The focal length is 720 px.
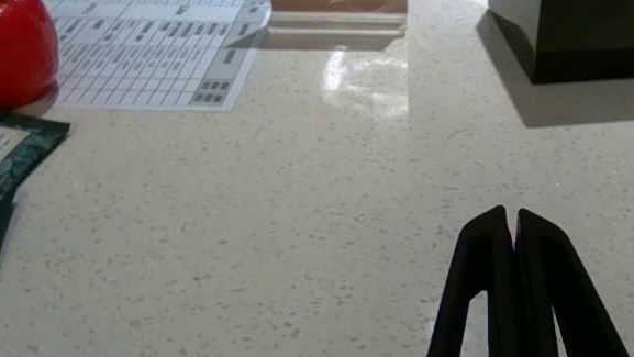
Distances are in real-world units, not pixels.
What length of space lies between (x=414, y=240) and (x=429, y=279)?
31mm

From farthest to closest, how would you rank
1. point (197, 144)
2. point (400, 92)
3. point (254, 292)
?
point (400, 92) > point (197, 144) > point (254, 292)

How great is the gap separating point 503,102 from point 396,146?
0.287 feet

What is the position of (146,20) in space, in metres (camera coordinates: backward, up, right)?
(-0.604, 0.119, -0.128)

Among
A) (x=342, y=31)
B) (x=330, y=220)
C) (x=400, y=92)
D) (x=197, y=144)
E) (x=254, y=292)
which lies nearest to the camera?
(x=254, y=292)

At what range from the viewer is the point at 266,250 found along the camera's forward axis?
0.365m

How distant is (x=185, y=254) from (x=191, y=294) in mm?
30

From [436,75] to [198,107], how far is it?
0.525ft

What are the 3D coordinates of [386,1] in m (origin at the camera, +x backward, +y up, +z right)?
(-0.566, 0.133, 0.054)

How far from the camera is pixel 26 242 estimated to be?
38.6 centimetres

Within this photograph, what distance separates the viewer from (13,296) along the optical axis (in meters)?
0.355

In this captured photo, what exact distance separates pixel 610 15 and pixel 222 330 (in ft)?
1.038

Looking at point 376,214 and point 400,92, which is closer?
point 376,214

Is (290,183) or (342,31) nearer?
(290,183)

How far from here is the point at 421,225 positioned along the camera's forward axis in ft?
1.219

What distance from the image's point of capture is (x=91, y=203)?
0.408 metres

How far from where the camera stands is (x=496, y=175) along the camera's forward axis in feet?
1.318

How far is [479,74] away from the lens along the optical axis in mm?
501

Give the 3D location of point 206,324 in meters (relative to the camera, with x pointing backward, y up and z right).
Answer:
(-0.327, -0.066, -0.049)

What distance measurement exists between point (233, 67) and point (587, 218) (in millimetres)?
275

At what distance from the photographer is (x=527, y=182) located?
1.291 ft

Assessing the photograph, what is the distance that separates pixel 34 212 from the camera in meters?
0.406

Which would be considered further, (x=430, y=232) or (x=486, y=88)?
(x=486, y=88)
